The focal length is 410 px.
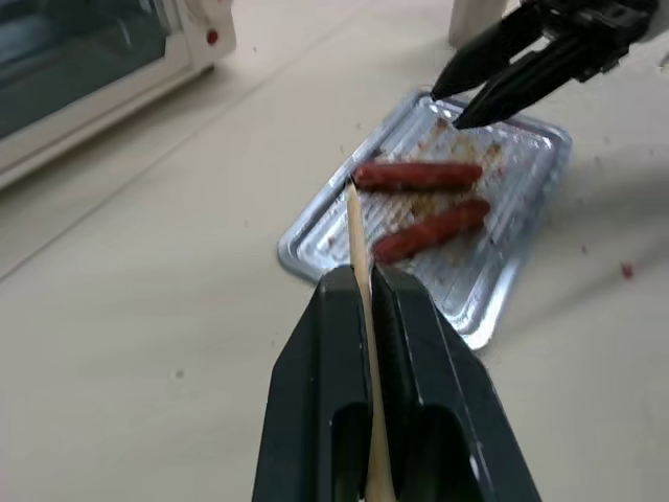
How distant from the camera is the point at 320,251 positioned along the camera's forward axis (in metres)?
0.276

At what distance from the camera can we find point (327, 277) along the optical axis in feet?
0.277

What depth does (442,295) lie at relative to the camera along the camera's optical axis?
24.9 centimetres

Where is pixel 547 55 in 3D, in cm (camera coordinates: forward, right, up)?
(22.2, 11.7, 10.8)

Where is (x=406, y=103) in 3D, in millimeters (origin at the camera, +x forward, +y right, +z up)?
(372, 67, 136)

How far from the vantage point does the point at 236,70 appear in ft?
1.364

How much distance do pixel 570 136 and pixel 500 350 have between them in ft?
0.701

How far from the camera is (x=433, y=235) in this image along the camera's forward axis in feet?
0.905

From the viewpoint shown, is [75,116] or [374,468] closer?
[374,468]

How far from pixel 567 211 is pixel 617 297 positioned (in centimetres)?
7.2

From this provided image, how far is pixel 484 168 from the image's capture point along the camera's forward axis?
0.321 m

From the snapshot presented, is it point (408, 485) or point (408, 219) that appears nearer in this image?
point (408, 485)

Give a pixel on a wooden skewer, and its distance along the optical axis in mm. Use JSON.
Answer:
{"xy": [355, 235], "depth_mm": 113}

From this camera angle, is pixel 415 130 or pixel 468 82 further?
pixel 415 130

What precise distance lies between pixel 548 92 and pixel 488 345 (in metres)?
0.146

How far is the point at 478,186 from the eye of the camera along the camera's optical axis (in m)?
0.310

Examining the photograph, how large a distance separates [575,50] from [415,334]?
22.5 centimetres

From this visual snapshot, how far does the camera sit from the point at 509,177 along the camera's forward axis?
31.3 cm
